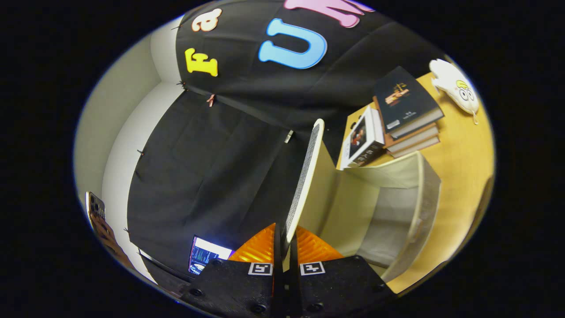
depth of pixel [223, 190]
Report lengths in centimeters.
87 centimeters
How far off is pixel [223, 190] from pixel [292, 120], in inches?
28 inches
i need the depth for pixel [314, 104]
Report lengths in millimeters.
767 millimeters
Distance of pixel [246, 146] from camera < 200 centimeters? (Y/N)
Y
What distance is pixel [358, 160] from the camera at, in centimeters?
41 centimeters
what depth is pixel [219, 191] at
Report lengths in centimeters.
85 centimeters
